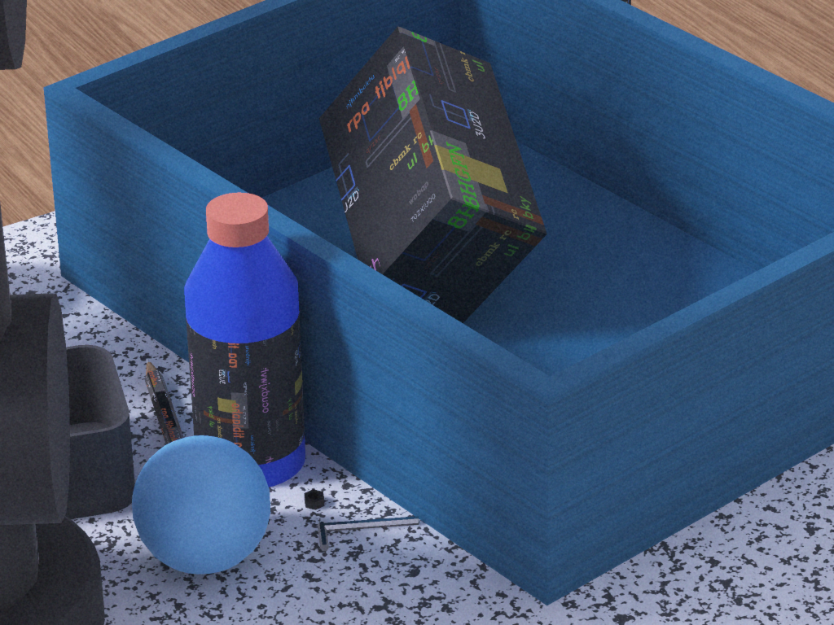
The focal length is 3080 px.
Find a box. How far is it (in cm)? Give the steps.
Pixel: (432, 172)
Edge pixels: (384, 42), (474, 311)
Size in pixels = √((474 - 384)² + (311 - 42)²) = 284 px
Physical size ≈ 15.5 cm
Distance = focal length · physical size / size in pixels = 3080 · 15.5 / 284 = 168.1 cm
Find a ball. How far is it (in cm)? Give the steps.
Pixel: (201, 504)
Edge pixels: (201, 435), (201, 573)
Size in pixels = 573 - 435 = 138 px
Physical size ≈ 6.6 cm
Distance = focal length · physical size / size in pixels = 3080 · 6.6 / 138 = 147.3 cm
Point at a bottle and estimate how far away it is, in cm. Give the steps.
Pixel: (246, 339)
Edge pixels: (235, 192), (250, 455)
Size in pixels = √((250 - 235)² + (455 - 192)²) = 263 px
Physical size ≈ 13.4 cm
Distance = focal length · physical size / size in pixels = 3080 · 13.4 / 263 = 156.9 cm
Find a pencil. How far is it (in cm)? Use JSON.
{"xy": [162, 404], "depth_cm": 159.5}
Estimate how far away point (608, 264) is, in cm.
171.7
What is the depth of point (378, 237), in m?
1.625
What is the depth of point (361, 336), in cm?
150.3
